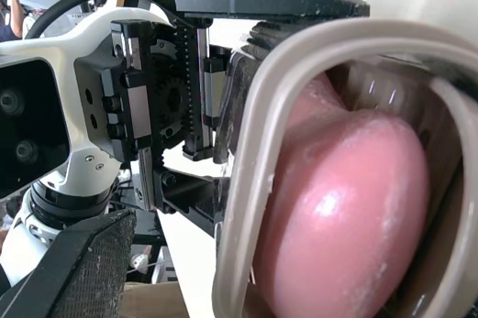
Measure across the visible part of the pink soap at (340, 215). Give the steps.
Real size: about 2.3 cm
Edge pixels: (269, 198), (421, 236)
Size in the image = sqrt((421 - 269)^2 + (236 - 198)^2) = 157 px
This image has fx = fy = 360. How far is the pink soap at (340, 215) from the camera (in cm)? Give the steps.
Distance from the camera = focal length * real size / size in the image = 360 * 2.3 / 157 = 5.3 cm
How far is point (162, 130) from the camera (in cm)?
15.2
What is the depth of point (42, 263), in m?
0.066
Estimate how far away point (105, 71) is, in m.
0.123
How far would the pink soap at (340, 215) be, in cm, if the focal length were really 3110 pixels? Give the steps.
Distance from the camera = focal length * real size / size in the image = 3110 * 2.3 / 157 = 45.6 cm
